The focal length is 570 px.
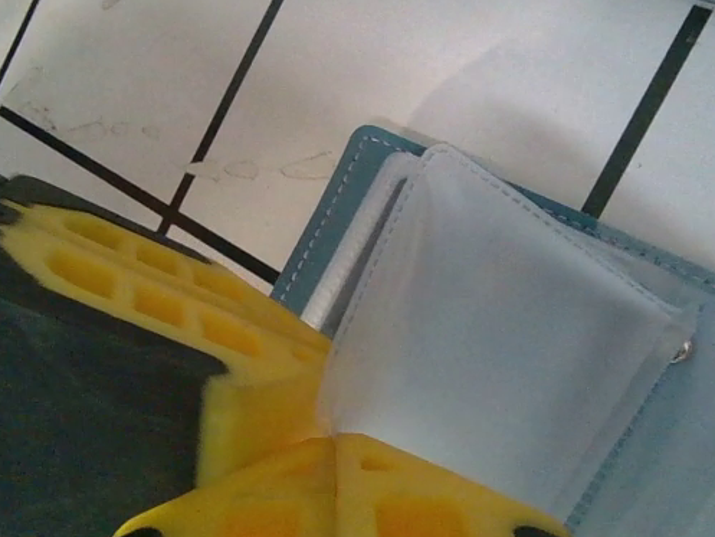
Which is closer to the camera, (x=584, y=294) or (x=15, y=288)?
(x=15, y=288)

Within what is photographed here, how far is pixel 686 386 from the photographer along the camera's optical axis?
0.109 m

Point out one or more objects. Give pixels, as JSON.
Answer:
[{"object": "clear sleeve", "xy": [492, 326]}]

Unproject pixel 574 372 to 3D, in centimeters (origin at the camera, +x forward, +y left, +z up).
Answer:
(11.7, -4.3, -2.1)

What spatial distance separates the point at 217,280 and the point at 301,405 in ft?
0.103

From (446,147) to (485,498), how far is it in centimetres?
8.3

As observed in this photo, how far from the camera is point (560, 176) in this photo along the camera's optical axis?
12.4 cm

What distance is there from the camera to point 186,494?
0.072m

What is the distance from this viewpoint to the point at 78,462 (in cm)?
6.9

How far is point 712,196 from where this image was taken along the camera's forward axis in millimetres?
114

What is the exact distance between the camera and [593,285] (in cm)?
11.6

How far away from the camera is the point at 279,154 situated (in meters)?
0.150

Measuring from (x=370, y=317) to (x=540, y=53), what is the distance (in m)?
0.071

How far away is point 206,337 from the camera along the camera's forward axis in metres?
0.084

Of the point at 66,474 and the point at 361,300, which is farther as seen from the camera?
the point at 361,300

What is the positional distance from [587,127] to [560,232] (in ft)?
0.078

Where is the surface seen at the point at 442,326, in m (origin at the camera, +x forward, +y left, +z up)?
(0.127, -0.018, -0.013)

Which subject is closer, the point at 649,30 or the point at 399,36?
the point at 649,30
